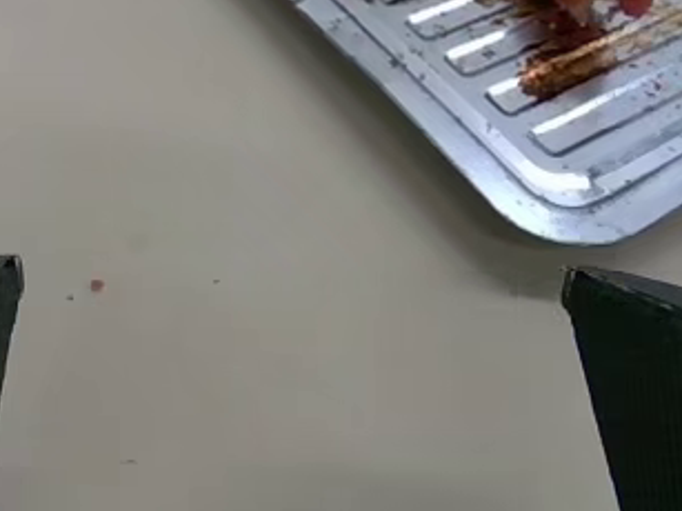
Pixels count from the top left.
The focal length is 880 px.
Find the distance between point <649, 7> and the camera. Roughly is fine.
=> 20 cm from the camera.
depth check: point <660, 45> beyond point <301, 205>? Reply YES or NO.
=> YES.
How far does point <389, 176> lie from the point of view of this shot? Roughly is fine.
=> 17 cm, roughly.
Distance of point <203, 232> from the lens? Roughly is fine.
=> 16 cm from the camera.
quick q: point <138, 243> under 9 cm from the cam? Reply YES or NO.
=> NO.
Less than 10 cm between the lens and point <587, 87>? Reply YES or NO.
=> NO.
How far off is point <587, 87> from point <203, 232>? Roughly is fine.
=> Approximately 8 cm.
